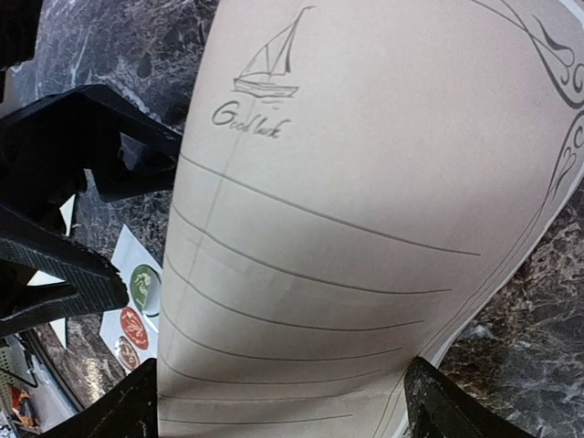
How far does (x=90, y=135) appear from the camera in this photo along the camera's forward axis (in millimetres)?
139

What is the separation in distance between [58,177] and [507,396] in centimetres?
22.9

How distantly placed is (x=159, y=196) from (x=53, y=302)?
9.1 centimetres

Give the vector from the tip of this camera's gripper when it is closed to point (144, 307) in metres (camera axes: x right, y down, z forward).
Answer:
(-0.086, 0.002, 0.082)

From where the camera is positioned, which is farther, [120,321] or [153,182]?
[120,321]

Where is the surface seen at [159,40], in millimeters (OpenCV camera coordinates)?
(-75, -108, 157)

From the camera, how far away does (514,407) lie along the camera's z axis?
0.272ft

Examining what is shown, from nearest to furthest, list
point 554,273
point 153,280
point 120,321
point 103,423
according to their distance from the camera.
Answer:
point 103,423, point 554,273, point 153,280, point 120,321

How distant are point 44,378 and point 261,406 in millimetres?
529

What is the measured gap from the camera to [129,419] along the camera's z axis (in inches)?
2.68

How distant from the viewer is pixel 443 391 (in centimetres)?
6.8

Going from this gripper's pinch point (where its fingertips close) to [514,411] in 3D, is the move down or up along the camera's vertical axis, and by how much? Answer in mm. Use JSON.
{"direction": "down", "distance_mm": 23}

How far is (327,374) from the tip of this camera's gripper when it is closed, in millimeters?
17

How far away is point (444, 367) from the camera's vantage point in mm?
98

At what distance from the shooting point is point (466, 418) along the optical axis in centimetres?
5.5

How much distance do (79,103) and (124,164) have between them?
4.5 cm

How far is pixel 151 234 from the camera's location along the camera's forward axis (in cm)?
16.9

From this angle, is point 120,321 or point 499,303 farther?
point 120,321

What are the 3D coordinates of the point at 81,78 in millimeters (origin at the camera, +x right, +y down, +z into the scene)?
(-173, -121, 211)

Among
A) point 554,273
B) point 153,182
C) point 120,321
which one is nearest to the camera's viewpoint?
point 554,273

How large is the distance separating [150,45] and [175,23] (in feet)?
0.08

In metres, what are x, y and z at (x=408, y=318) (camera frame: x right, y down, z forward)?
(0.036, 0.028, 0.083)

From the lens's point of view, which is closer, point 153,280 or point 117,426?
point 117,426

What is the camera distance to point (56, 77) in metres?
0.24

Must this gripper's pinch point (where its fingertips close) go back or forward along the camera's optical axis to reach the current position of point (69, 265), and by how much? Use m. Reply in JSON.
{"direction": "back", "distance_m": 0.023}

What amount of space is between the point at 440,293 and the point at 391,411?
57 millimetres

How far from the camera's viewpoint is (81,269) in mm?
72
